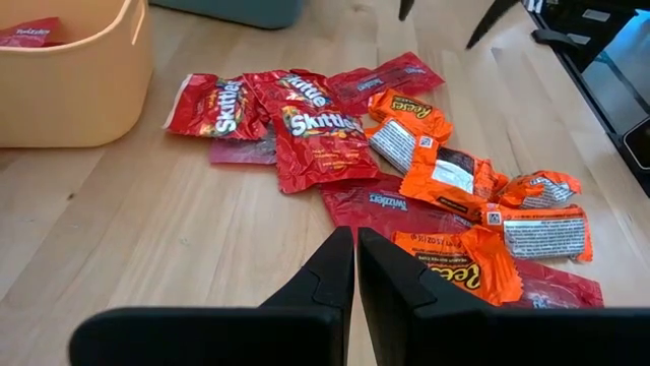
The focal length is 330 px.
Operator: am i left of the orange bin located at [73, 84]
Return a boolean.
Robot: false
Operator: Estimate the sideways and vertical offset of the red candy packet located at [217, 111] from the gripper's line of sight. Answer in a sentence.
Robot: Move the gripper 9.1 cm to the left and 2.5 cm up.
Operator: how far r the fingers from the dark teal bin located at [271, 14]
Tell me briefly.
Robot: About 29.5 cm straight-line.
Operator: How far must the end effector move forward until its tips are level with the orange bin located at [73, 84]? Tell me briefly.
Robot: The orange bin located at [73, 84]: 8.1 cm.
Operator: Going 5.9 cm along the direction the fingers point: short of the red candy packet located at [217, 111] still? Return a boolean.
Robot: true
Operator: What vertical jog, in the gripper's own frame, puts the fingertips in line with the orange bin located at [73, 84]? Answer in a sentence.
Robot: I'd say 4.7 cm up.
